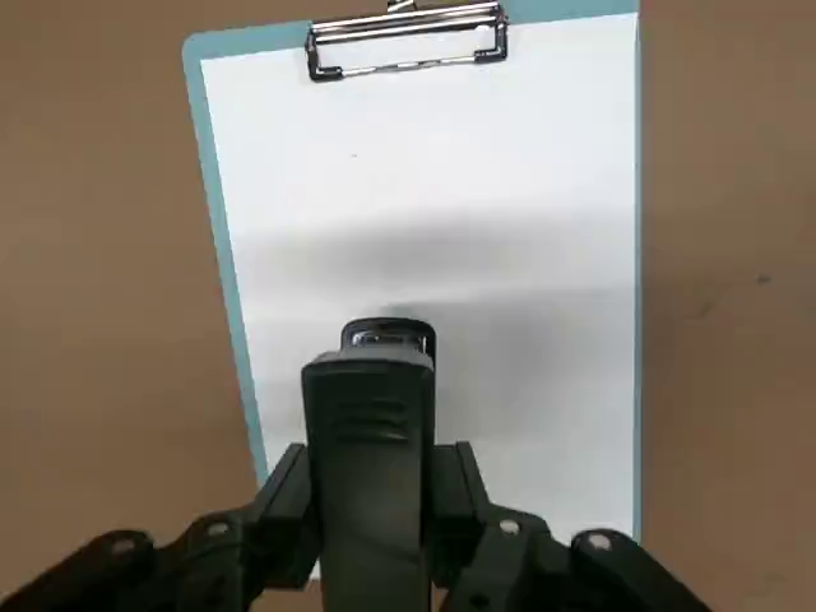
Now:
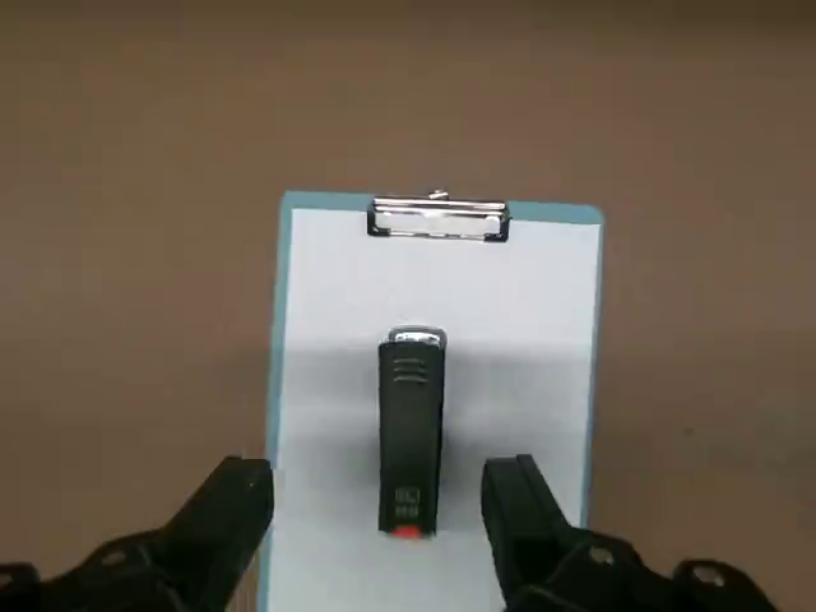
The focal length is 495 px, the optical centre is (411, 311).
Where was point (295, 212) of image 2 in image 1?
[205, 65]
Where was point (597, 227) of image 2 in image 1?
[633, 18]
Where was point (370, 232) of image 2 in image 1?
[314, 77]
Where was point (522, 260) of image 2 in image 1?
[531, 88]
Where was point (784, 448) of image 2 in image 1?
out of view
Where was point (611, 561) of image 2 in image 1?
on the gripper
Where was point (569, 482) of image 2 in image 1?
[618, 367]
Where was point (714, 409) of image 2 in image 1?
[800, 249]
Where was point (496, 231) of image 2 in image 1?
[490, 45]
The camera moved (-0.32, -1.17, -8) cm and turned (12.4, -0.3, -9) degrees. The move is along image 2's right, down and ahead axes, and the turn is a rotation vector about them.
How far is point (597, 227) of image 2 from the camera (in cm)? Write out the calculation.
Same point in image 1: (633, 18)
Lens distortion: small
Corrected for the turn = (633, 18) rotated by (-12.4, 0.3, 9) degrees = (648, 181)
Shift in x = 648 - 597 = 51 px
Pixels from centre = 648 - 411 = 237 px
Depth = (focal length * move right - pixels from centre * move ahead) / shift = (495 * (-0.32) - 237 * (-8)) / 51 = (-158.4 - (-1896)) / 51 = 1737.6 / 51 = 34.1 cm
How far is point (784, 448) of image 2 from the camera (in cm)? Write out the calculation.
Same point in image 1: out of view, so can't triangulate
Depth ~ 32.7 cm
